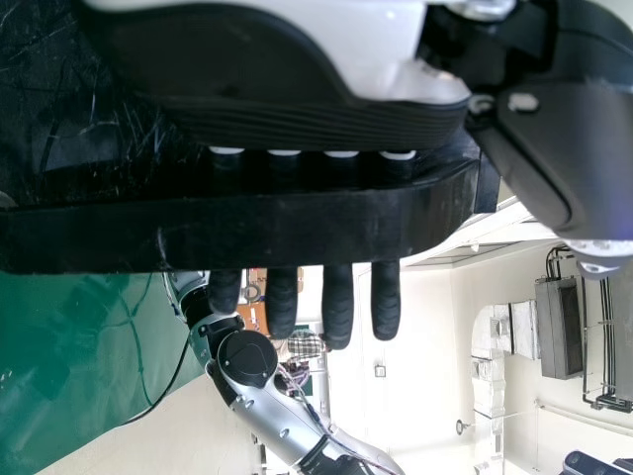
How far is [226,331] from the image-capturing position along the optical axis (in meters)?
0.42

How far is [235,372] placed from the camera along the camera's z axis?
1.293 ft

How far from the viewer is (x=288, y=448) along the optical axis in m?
0.38

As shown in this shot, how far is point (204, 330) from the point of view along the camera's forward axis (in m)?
0.42

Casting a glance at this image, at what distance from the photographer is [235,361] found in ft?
1.30

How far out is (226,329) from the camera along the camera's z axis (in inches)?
16.77
